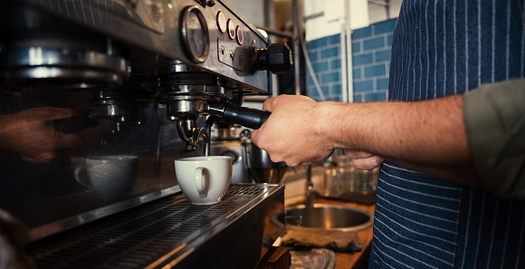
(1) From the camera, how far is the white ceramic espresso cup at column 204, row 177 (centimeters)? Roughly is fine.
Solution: roughly 62 centimeters
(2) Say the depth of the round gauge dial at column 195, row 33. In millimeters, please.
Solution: roughly 498 millimeters
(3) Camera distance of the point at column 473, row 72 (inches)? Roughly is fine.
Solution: roughly 22 inches
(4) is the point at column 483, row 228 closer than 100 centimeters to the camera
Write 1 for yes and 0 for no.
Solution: 1
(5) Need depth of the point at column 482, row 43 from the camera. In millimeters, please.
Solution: roughly 549 millimeters
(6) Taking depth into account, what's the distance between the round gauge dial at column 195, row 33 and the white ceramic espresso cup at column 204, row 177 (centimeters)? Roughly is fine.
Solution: roughly 21 centimeters
